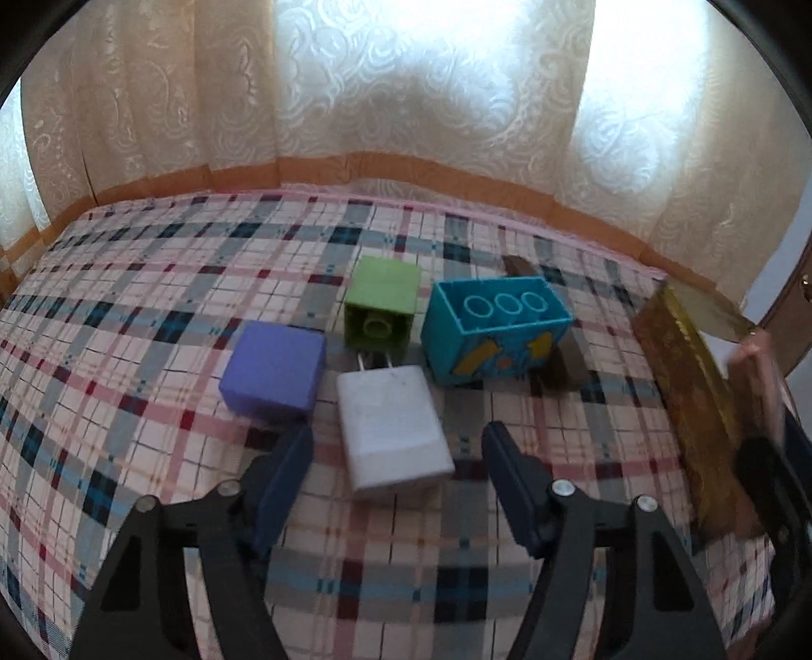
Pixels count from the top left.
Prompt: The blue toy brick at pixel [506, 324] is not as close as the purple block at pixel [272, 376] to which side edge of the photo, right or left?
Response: left

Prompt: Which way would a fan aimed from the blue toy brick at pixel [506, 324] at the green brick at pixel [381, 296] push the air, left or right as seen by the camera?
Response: left

